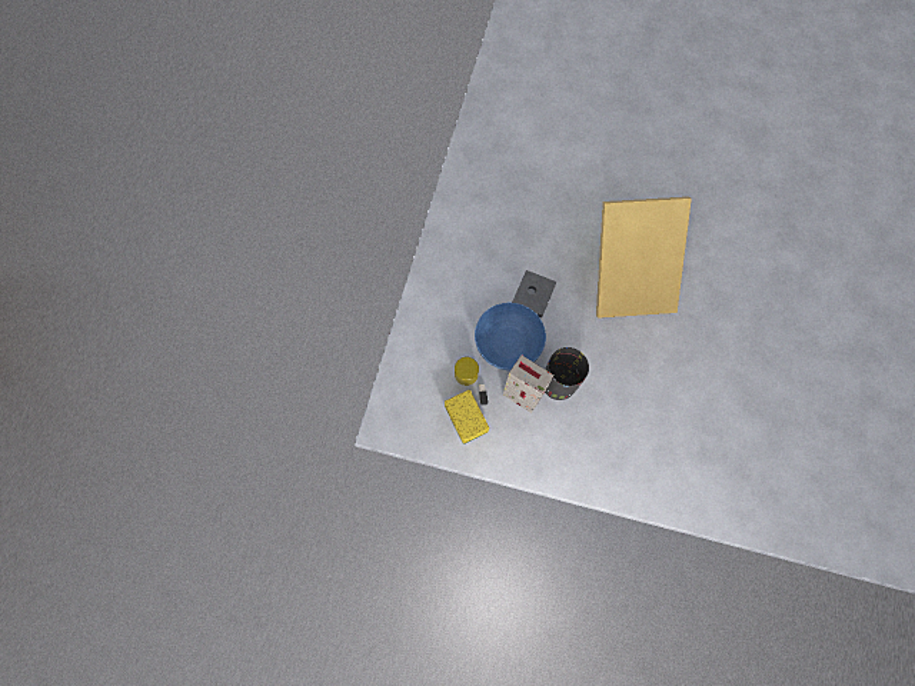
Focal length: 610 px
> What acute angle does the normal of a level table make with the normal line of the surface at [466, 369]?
1 deg
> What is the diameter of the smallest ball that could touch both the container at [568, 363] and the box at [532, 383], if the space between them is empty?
0.8 cm
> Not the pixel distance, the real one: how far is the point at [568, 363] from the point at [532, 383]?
17.8 cm
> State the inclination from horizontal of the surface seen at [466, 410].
0 deg
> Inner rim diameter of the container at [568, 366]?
7.5 cm
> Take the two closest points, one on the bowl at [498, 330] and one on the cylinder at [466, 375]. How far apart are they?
1.5 cm
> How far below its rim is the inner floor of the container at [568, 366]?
11.3 cm
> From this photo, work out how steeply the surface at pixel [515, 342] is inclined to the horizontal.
0 deg
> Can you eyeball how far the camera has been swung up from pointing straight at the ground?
19 deg
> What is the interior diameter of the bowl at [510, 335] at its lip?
14.2 cm
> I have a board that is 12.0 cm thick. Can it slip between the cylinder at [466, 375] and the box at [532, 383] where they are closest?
no
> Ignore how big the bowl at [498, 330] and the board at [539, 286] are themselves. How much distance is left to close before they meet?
2.1 cm
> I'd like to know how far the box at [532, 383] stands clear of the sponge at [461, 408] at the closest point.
6.0 cm
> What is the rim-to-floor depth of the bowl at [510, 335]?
4.7 cm
